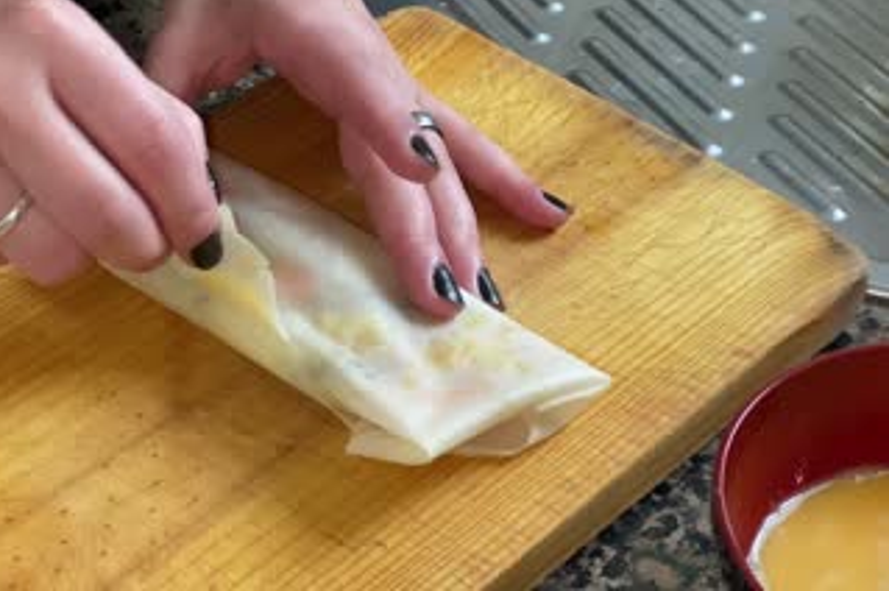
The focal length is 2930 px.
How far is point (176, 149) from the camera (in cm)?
83.1
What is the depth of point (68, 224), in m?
0.839
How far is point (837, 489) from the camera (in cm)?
81.5
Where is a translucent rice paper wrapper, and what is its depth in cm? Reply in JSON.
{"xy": [366, 335], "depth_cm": 88.2}
